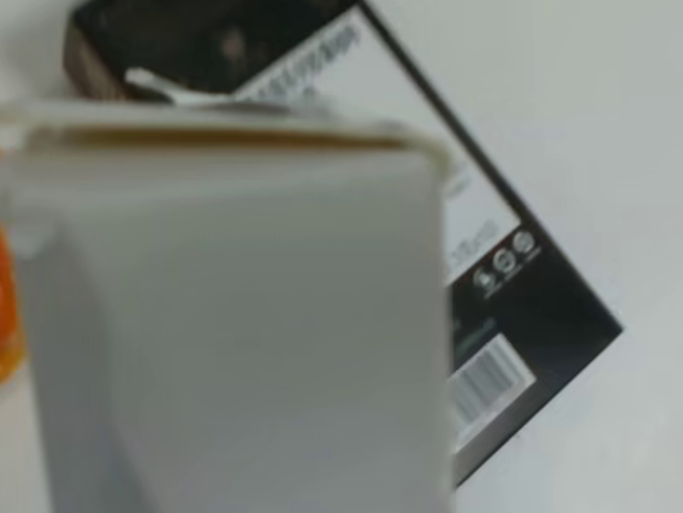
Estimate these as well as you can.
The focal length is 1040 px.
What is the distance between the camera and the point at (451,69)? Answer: 30.1 centimetres.
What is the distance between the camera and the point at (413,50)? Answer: 29.7 centimetres.
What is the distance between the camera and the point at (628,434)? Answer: 30.9 centimetres.
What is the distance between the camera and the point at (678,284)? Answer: 31.4 centimetres.
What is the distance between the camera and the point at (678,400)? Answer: 31.3 centimetres.
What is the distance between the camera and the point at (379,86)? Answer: 24.5 centimetres.
